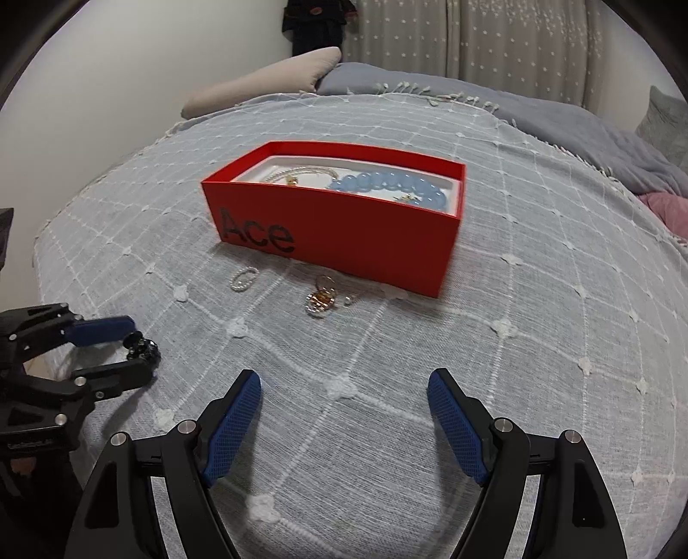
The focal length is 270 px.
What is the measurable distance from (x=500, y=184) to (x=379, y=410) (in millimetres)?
303

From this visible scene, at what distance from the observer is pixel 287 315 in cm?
15.5

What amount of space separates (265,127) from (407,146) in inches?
12.53

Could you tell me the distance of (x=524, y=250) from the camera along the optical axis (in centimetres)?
18.2

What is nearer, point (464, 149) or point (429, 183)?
point (429, 183)

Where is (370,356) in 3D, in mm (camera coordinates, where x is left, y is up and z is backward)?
(-13, -27, -135)

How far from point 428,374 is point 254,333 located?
0.10 meters

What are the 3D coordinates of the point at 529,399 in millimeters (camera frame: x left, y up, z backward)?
(-98, -51, -110)

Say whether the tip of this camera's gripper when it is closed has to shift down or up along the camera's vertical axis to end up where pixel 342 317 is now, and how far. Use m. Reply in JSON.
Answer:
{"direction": "up", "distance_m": 0.029}

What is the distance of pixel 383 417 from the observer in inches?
4.43

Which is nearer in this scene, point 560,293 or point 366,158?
point 560,293

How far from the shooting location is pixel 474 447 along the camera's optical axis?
2.57 inches

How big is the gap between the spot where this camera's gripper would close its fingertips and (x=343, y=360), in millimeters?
9

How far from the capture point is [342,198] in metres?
0.13

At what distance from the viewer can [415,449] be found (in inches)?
3.99

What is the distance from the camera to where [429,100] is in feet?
1.86

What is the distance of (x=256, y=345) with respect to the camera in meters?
0.14

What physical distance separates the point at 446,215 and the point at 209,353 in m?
0.15

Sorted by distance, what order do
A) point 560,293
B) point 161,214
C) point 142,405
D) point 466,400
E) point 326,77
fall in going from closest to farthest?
point 466,400 < point 142,405 < point 560,293 < point 161,214 < point 326,77

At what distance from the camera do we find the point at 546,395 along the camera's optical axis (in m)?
0.11

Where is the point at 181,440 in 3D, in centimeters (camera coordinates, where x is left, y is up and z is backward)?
(5.1, -4.2, -6.3)

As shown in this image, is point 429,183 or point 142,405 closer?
point 142,405

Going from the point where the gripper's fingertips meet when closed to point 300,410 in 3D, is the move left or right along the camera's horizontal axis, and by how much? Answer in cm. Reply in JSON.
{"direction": "left", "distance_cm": 2.2}

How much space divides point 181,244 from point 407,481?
0.25 m

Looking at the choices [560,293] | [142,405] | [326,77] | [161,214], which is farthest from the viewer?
[326,77]

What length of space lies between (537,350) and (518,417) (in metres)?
0.05

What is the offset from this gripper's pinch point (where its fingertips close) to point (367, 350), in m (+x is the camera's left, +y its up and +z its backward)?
(-0.010, 0.012, -0.008)
